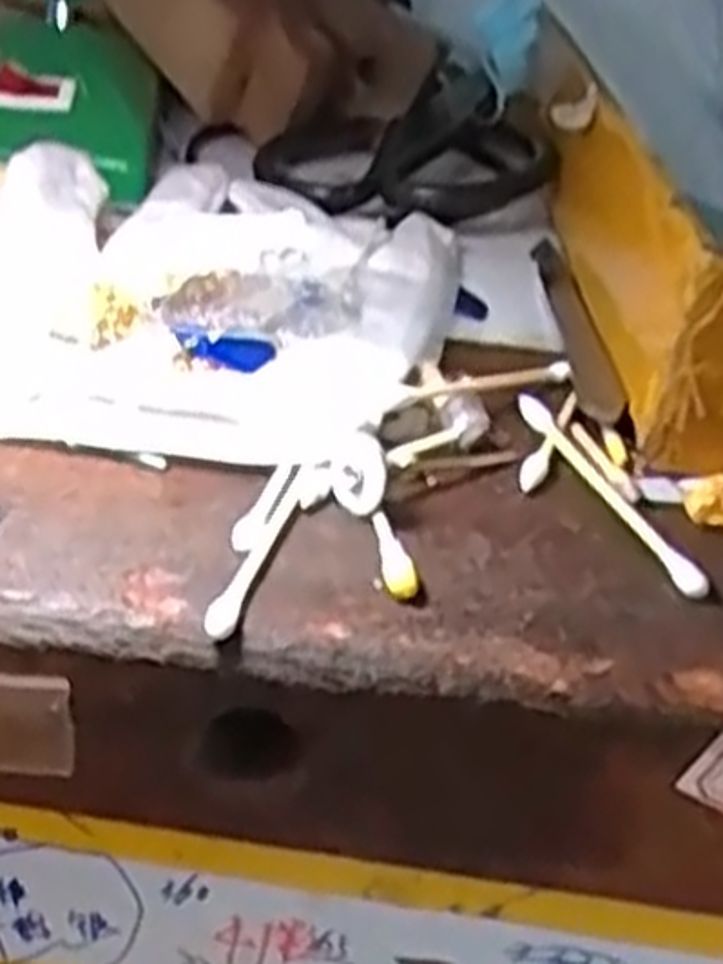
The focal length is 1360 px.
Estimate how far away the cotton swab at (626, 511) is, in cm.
27.8
